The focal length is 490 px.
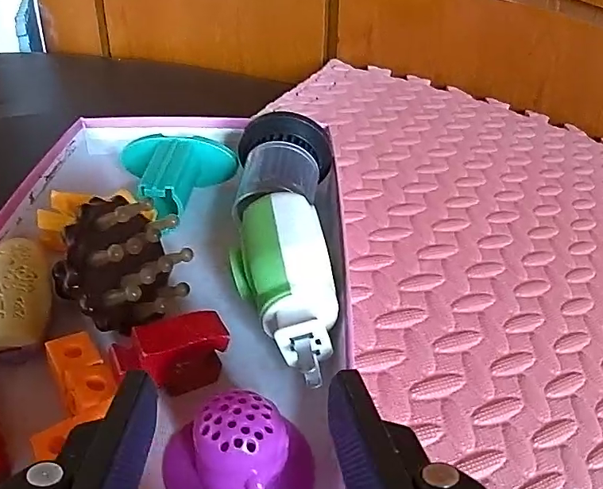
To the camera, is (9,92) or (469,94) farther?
(9,92)

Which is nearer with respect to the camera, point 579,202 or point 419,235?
point 419,235

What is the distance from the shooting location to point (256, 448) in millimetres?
141

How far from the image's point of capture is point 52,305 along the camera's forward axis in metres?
0.220

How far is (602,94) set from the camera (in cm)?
42.8

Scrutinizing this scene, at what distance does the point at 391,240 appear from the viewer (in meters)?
0.291

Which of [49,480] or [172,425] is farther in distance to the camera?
[172,425]

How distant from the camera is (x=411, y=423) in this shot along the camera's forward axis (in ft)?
0.641

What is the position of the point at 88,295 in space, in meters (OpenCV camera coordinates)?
(-0.086, 0.021, 0.186)

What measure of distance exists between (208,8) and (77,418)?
1.853 ft

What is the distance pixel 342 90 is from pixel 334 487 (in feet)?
1.267

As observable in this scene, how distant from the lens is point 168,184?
10.13 inches

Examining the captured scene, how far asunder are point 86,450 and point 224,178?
23.9cm

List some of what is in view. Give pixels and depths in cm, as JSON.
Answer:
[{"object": "pink foam mat", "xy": [570, 301], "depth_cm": 26.0}, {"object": "red block", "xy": [183, 342], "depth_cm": 17.8}, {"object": "purple perforated dome", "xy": [238, 461], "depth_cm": 14.0}, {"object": "brown spiked brush", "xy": [121, 265], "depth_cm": 19.3}, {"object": "green-and-white bottle", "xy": [288, 249], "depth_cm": 19.6}]

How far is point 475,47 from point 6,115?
1.809 feet

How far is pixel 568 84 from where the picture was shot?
17.40 inches

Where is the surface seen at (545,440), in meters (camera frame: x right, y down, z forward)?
(0.113, 0.087, 0.189)

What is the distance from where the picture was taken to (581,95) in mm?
441
